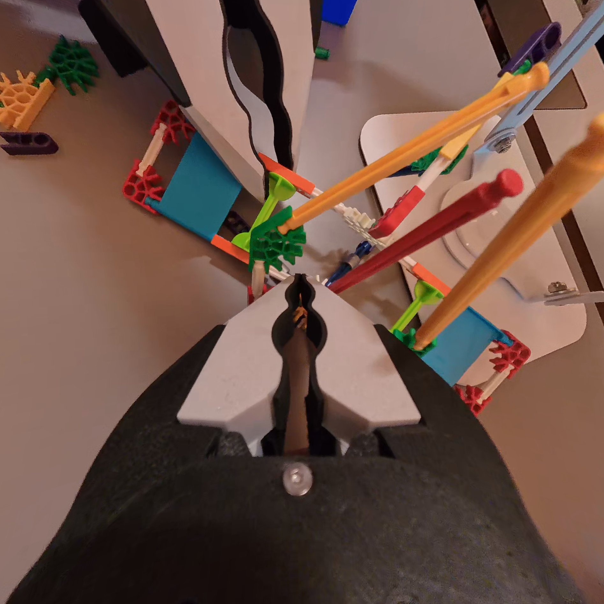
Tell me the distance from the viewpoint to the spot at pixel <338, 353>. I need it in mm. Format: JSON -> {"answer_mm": 83}
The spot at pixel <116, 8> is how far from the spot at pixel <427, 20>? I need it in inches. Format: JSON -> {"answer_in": 12.4}
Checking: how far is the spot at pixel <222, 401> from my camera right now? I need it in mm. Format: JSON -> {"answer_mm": 68}
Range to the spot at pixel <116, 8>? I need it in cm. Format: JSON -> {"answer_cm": 8.0}
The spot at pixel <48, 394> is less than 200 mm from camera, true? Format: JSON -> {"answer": true}
